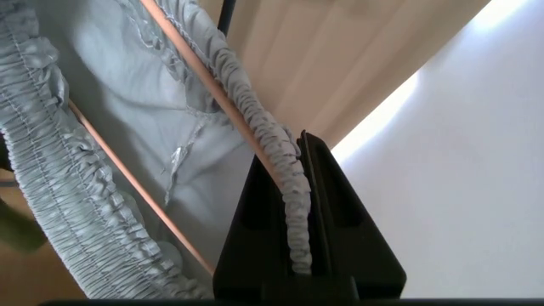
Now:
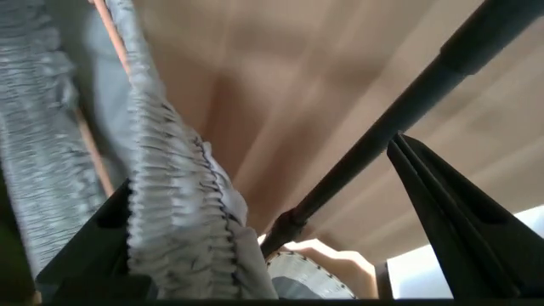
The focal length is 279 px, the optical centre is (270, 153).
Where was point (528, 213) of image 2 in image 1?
[407, 82]
